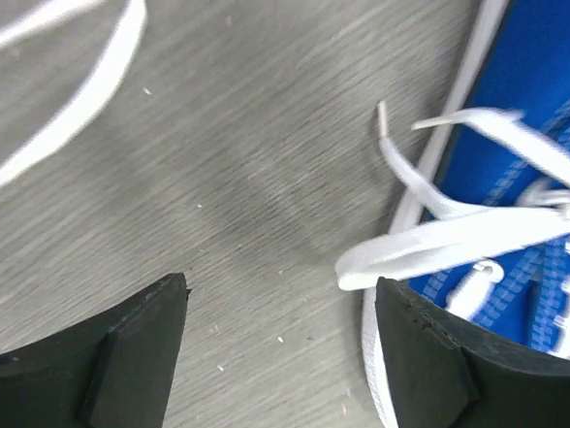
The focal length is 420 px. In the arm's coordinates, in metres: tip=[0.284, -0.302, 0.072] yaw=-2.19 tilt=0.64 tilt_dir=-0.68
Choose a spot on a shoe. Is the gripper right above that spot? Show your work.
Shoe: pixel (562, 170)
Spot straight below the gripper: (274, 248)
Offset right in the image ≈ 0.092 m
Offset up in the image ≈ 0.041 m
Image right, in the arm's axes = (cos(yaw), sin(yaw)) = (cos(-2.19), sin(-2.19)) = (-0.580, -0.814)
Image up, in the arm's axes = (-sin(yaw), cos(yaw)) = (0.814, -0.580)
Move = offset right * image right + offset up * image up = 0.092 * (-0.580, -0.814) + 0.041 * (0.814, -0.580) = (-0.020, -0.099) m
Goal = tip + move = (0.284, -0.302) + (-0.020, -0.099) = (0.264, -0.401) m
Distance to move = sqrt((-0.020)^2 + (-0.099)^2) = 0.101 m
Lined up (within 0.02 m)? 0.101 >= 0.02, so no
